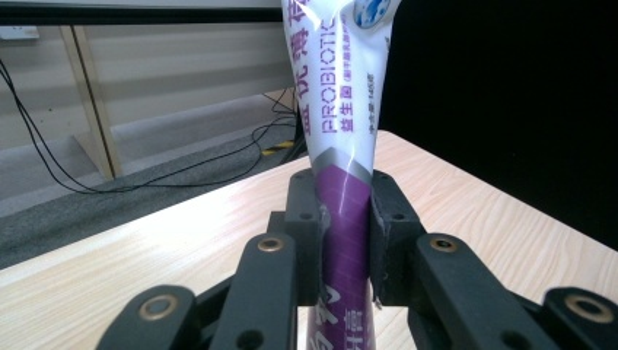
Which is more close to camera, the spot at pixel (98, 66) or the spot at pixel (592, 250)?
1) the spot at pixel (592, 250)
2) the spot at pixel (98, 66)
1) the spot at pixel (592, 250)

Which has the lower depth value, the spot at pixel (187, 143) or the spot at pixel (478, 197)?
1) the spot at pixel (187, 143)
2) the spot at pixel (478, 197)
2) the spot at pixel (478, 197)

The spot at pixel (59, 231) to the spot at pixel (98, 66), how far?
1) 62.4 centimetres
2) 138.1 centimetres
3) 92.9 centimetres
1) 62.4 centimetres

The spot at pixel (59, 231) or the spot at pixel (242, 203): which one is nearer the camera?
1) the spot at pixel (59, 231)
2) the spot at pixel (242, 203)
2) the spot at pixel (242, 203)

What is the true 3D distance from the spot at pixel (187, 143) to the spot at pixel (478, 197)?
1) 80.8 centimetres
2) 157.1 centimetres
2) 157.1 centimetres

What's the depth to the spot at pixel (249, 16)?
1) 44.2 centimetres
2) 67.8 centimetres
3) 104.0 centimetres
4) 159.7 centimetres
3) 104.0 centimetres

